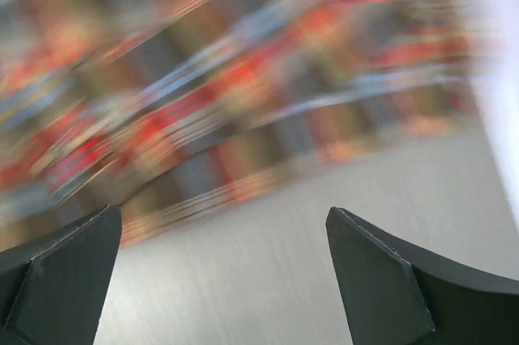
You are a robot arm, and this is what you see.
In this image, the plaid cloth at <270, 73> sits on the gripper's right.
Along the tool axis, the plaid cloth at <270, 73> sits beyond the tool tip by 0.229 m.
